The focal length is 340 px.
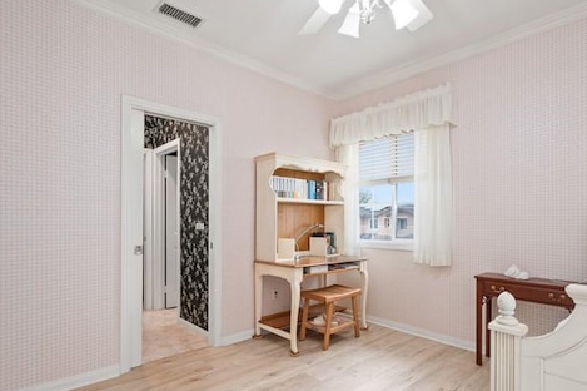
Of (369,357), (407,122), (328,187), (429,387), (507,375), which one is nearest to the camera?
(507,375)

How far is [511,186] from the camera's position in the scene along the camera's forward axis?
2.84 m

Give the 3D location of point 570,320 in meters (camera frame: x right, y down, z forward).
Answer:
(0.85, 0.38, 1.01)

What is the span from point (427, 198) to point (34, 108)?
3185 mm

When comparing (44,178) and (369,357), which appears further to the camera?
(369,357)

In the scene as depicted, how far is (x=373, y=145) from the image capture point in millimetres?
3974

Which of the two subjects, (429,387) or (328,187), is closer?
(429,387)

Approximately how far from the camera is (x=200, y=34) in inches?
119

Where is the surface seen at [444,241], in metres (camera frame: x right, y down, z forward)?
(1.41, 0.43, 3.14)

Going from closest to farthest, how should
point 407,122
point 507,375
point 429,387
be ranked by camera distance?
point 507,375
point 429,387
point 407,122

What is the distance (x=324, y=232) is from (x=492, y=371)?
9.35ft

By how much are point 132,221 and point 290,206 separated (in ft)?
5.57

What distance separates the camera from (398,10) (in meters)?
2.01

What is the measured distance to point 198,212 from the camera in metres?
3.52

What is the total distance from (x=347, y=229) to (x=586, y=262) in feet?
6.97

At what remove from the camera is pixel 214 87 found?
3.21 meters

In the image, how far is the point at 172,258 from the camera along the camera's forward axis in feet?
14.8

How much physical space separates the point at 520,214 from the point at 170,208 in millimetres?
3877

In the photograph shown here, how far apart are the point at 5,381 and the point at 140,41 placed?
99.3 inches

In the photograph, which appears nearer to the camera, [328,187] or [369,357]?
[369,357]

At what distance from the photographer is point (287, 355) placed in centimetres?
283

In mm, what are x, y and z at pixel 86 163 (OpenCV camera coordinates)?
(-1464, -218, 2458)

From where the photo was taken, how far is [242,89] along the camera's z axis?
342cm
